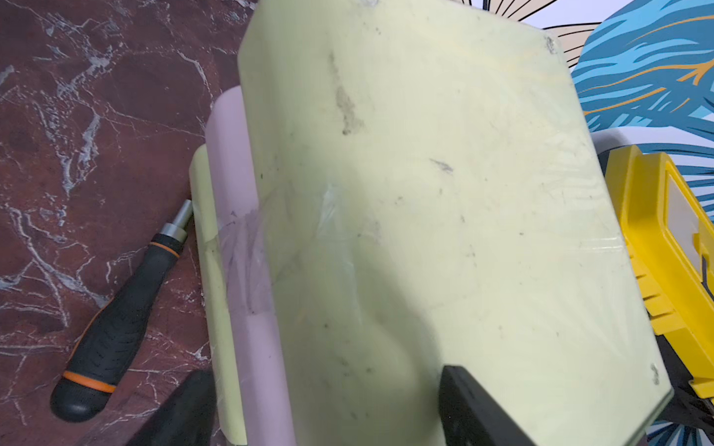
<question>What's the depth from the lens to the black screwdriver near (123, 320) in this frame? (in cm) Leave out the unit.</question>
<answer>21.8</answer>
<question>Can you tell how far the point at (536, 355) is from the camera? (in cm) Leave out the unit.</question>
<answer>13.1</answer>
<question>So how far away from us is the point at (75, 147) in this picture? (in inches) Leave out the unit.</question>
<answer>9.5</answer>
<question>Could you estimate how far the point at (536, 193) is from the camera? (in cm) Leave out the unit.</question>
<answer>15.5</answer>
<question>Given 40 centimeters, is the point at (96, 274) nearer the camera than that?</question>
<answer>Yes.</answer>
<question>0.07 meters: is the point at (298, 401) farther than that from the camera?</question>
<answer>Yes.</answer>
